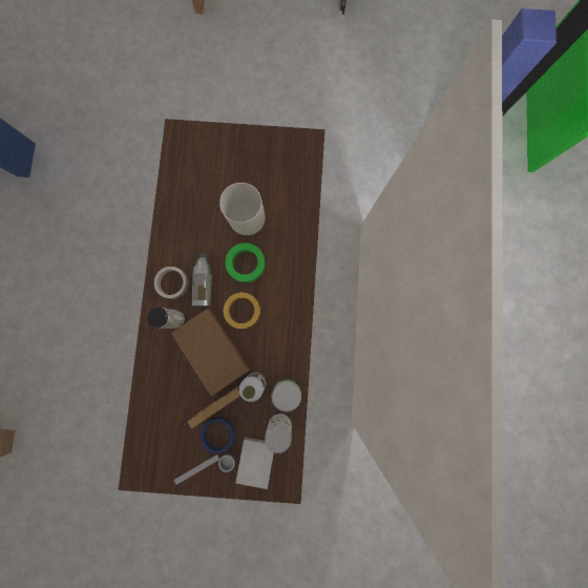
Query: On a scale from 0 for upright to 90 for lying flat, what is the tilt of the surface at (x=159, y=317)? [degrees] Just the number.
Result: 89
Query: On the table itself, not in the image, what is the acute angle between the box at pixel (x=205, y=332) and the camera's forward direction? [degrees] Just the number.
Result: 34
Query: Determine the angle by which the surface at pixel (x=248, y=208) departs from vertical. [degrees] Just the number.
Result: 90
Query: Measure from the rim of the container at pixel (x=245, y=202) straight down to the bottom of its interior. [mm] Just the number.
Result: 115
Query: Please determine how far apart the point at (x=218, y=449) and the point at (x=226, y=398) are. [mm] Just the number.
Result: 162
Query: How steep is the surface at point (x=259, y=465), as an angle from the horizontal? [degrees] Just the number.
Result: 0
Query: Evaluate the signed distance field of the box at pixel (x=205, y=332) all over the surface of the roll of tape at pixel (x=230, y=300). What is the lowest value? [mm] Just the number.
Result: 23
